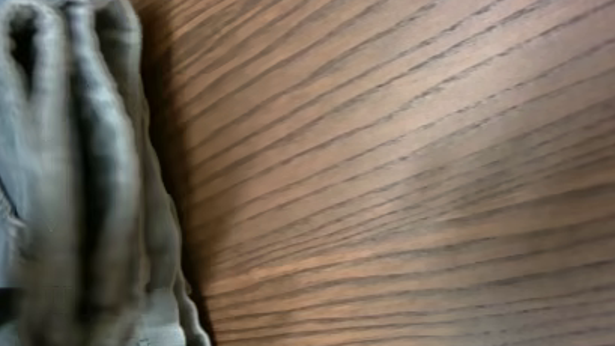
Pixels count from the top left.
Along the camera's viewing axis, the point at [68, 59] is 217 millimeters out.
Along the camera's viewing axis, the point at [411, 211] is 206 millimeters out.
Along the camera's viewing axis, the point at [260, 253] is 238 millimeters out.
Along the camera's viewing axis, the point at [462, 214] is 198 millimeters out.
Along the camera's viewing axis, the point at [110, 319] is 227 millimeters out.
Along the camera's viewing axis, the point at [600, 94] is 175 millimeters out.
